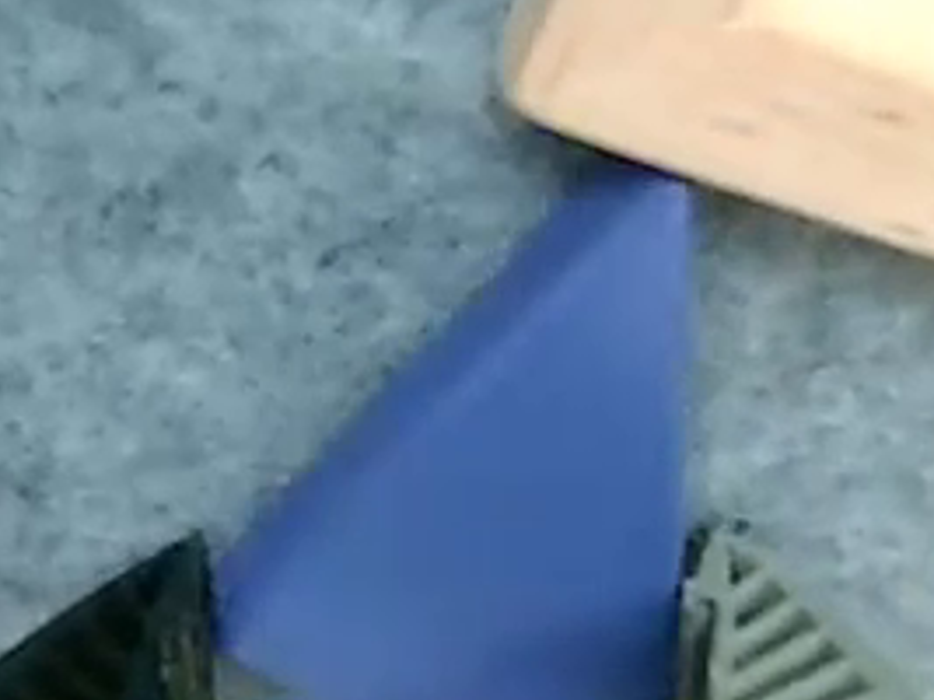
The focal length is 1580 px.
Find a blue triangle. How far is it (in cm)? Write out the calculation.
Location: (494, 537)
Opposite edges: (282, 496), (687, 518)
Apparent size = sqrt((687 - 282)**2 + (518 - 496)**2) = 406 px
Actual size ~ 2.9 cm
Depth = focal length * actual size / apparent size = 1580 * 2.9 / 406 = 11.3 cm
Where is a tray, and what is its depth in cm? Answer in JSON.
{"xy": [883, 183], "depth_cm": 9.2}
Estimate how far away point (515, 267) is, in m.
0.103
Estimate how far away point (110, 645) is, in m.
0.112
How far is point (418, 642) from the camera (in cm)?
11.6
